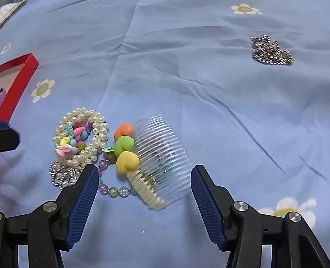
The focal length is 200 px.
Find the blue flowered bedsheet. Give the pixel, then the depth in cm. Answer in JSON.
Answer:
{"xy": [203, 56], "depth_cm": 21.3}

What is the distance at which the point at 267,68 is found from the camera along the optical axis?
0.188 meters

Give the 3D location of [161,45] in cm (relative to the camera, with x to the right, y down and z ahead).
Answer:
(-0.3, -11.3, 23.5)

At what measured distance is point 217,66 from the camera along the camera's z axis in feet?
0.663

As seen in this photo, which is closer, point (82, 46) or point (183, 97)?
point (183, 97)

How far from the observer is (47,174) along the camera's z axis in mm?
171

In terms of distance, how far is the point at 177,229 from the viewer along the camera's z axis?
13.0cm

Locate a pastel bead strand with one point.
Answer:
(113, 190)

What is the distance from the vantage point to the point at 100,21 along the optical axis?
0.995 ft

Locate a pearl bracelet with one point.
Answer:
(81, 137)

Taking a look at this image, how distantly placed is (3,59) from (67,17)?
8.03 inches

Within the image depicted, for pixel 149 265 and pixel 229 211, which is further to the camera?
pixel 149 265

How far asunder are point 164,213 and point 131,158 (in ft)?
0.161

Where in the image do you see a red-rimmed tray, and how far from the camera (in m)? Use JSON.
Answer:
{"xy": [20, 88], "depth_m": 0.246}

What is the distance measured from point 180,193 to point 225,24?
225 millimetres

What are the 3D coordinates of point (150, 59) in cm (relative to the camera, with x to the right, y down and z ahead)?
(-1.7, -9.0, 22.6)

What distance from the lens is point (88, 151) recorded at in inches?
6.57

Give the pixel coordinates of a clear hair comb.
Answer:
(161, 156)

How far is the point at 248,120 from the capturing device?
0.535 feet

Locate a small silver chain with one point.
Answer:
[271,53]

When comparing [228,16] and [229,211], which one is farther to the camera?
[228,16]

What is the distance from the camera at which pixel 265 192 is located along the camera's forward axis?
129 mm

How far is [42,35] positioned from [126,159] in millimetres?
396
